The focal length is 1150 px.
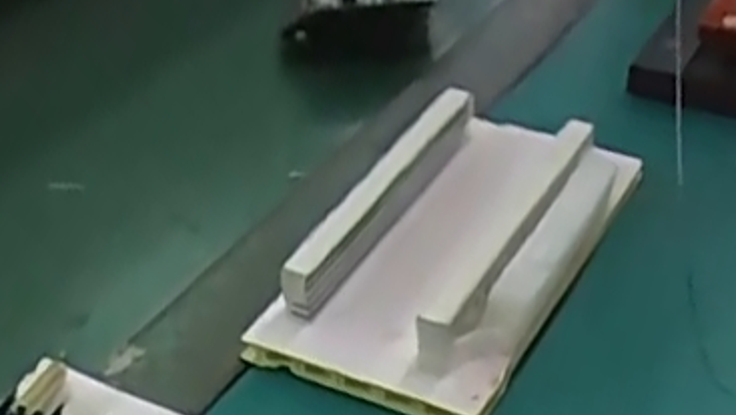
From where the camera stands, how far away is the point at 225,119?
577 millimetres

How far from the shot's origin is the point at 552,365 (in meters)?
0.42

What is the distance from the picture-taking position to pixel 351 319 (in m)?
0.42

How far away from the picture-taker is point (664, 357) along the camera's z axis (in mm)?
422

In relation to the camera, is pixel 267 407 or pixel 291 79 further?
pixel 291 79

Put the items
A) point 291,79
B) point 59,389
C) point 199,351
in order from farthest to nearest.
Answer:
point 291,79
point 199,351
point 59,389

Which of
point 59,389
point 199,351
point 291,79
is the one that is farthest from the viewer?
point 291,79

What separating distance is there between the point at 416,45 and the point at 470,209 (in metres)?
0.20

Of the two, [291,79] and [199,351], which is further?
[291,79]

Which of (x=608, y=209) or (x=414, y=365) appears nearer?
(x=414, y=365)

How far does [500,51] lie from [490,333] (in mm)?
345

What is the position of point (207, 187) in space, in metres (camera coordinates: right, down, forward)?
(-0.074, -0.009, 0.535)

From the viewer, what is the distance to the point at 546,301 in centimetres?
41.0

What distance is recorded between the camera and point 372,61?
0.63 metres

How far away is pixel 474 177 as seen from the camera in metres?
0.48

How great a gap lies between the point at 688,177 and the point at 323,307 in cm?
17.7

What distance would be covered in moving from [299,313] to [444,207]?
0.09m

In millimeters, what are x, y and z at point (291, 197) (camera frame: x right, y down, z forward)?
(-35, -5, 528)

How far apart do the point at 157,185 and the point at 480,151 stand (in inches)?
6.01

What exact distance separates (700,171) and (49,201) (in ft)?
1.00

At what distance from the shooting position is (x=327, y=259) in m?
0.42

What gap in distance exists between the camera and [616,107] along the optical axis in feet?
1.95

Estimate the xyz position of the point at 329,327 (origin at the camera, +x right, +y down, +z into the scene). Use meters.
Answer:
(-0.014, 0.043, 0.416)
